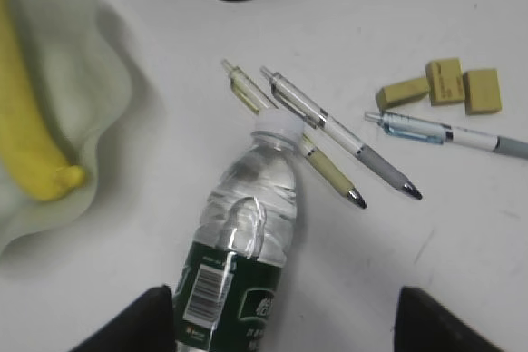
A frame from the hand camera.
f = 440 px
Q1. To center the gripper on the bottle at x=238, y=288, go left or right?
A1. left

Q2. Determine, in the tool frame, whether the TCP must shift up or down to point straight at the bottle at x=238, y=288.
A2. down

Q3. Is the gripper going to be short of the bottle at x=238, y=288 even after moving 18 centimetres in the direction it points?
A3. no

